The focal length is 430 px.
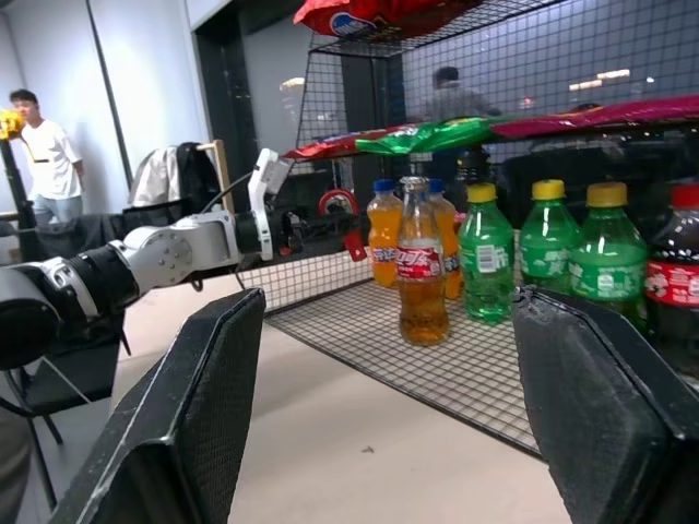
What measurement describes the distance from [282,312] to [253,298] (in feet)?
1.620

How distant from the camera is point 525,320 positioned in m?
0.092

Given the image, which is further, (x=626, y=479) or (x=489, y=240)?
(x=489, y=240)

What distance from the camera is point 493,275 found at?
1.498ft

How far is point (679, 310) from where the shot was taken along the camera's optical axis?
12.75 inches

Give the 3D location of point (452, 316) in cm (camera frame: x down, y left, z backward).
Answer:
(6.6, -13.0, -51.6)

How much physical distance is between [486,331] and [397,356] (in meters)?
0.110

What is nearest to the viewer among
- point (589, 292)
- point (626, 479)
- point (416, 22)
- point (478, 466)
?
point (626, 479)

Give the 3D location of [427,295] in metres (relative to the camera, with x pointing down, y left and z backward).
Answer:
(0.035, -0.083, -0.433)

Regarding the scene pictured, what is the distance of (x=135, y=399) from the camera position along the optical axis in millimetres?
64

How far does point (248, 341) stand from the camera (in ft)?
0.291

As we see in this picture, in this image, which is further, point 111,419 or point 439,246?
point 439,246

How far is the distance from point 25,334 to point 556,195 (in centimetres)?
47.5

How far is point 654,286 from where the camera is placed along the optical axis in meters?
0.337

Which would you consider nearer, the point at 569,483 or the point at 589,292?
the point at 569,483

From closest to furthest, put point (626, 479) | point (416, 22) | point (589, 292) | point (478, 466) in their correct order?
point (626, 479) → point (478, 466) → point (589, 292) → point (416, 22)

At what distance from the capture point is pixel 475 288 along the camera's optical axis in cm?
47.1

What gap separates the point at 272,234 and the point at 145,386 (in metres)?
0.410

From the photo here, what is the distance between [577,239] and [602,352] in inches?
14.34

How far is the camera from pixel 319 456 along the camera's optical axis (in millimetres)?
307

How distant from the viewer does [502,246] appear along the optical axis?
45.0cm

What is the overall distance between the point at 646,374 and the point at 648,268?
347 mm

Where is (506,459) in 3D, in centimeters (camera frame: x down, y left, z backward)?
(13.2, -10.8, -28.4)
